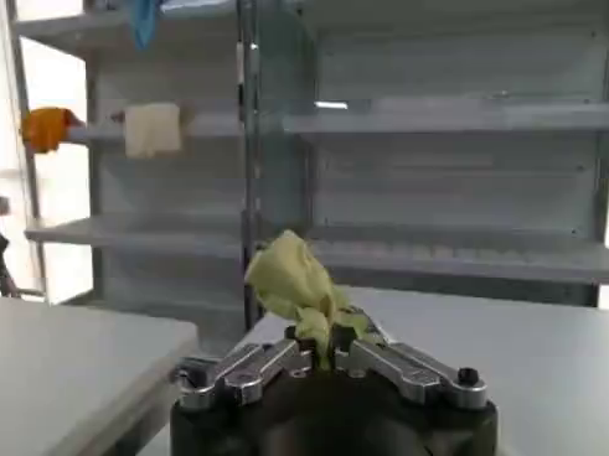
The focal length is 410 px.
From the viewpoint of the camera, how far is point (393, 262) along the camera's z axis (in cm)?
108.7

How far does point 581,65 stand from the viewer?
124.4cm

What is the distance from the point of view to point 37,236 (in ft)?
4.527

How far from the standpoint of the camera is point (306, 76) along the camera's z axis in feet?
4.514

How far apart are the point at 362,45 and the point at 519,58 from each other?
1.599ft

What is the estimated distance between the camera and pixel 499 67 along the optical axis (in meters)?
1.296

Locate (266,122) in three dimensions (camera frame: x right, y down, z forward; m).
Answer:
(-0.100, -0.274, 1.065)

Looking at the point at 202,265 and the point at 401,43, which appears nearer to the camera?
the point at 401,43

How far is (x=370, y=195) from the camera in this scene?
1424mm

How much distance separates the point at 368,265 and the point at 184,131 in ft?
2.153

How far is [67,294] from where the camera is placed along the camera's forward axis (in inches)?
84.27

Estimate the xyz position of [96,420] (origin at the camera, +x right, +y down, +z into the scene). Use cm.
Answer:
(-18.1, 16.8, 34.8)

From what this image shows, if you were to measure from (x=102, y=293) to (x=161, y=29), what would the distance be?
3.693ft

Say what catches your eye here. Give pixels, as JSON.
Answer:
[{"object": "green cloth", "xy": [300, 293]}]

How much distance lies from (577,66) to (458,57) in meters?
0.343

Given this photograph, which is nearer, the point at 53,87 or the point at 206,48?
the point at 206,48

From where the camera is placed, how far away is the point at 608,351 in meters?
0.464

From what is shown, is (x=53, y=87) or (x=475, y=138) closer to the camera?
(x=475, y=138)
